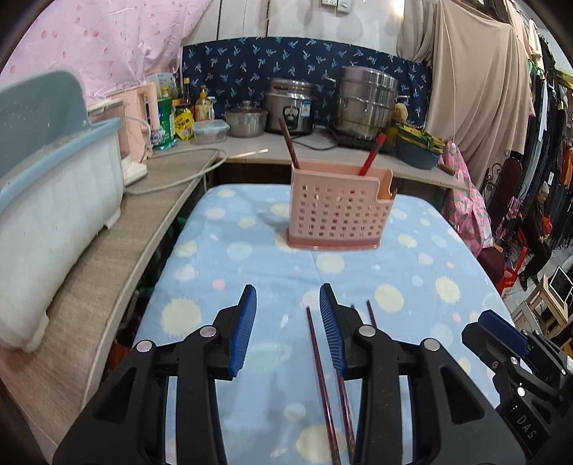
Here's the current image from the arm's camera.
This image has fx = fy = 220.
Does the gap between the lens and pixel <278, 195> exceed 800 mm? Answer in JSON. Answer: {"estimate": false}
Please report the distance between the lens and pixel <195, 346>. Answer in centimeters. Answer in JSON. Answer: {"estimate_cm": 6.6}
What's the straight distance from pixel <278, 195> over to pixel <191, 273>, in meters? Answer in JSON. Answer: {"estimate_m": 0.307}
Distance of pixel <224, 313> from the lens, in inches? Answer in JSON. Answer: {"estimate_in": 3.6}
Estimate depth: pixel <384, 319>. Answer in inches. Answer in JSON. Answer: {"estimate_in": 11.2}
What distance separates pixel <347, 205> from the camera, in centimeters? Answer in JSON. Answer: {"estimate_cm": 34.7}
